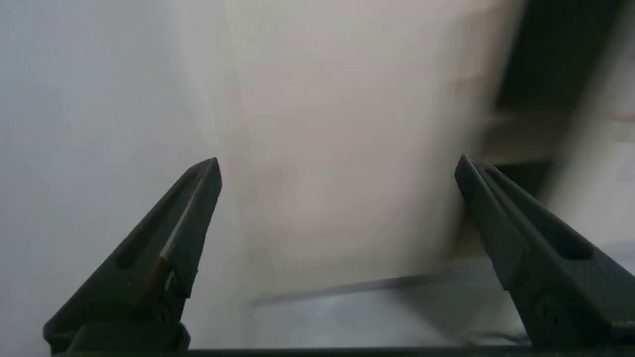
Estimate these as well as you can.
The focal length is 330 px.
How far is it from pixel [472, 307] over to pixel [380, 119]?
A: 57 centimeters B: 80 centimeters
A
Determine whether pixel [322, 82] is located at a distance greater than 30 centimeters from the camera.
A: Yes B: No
A
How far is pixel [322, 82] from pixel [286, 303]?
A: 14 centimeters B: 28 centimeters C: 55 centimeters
C
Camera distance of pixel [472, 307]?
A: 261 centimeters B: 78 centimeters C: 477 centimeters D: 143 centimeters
B
